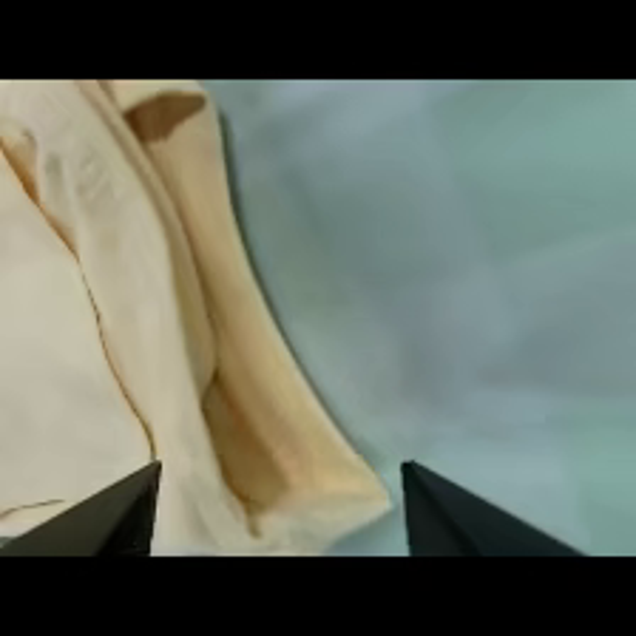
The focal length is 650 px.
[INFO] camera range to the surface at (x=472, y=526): 14.9 cm.
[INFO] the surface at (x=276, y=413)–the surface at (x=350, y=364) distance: 3.3 cm.
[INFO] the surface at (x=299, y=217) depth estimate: 18.7 cm.
